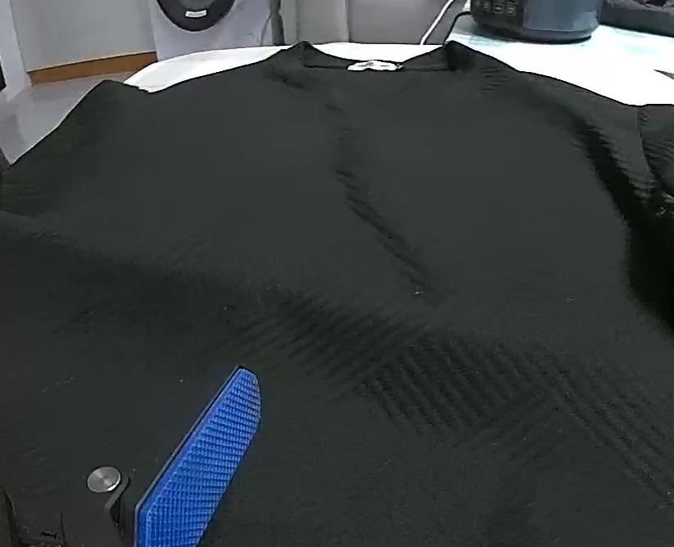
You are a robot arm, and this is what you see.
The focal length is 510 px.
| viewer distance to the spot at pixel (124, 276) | 27 centimetres |
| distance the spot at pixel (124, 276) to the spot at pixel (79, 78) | 313 centimetres |
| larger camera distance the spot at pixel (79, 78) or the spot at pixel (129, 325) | the spot at pixel (79, 78) |
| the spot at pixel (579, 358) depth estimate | 20 centimetres |
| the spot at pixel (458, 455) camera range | 18 centimetres |
